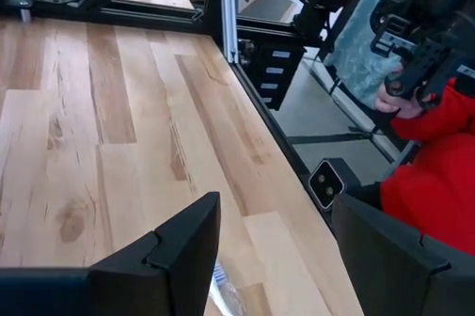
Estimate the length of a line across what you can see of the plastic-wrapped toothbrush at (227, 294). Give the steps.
Actual span ≈ 2.1 cm
Edges: (214, 302), (235, 290)
Span in pixels = √((235 - 214)² + (302 - 290)²) = 24 px
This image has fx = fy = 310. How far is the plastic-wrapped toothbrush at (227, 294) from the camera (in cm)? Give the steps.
Depth = focal length · actual span / span in pixels = 310 · 2.1 / 24 = 27.1 cm
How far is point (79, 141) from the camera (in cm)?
33.0
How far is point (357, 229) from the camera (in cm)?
8.7
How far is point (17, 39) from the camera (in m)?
0.430
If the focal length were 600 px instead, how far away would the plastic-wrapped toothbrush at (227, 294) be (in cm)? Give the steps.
Depth = focal length · actual span / span in pixels = 600 · 2.1 / 24 = 52.5 cm
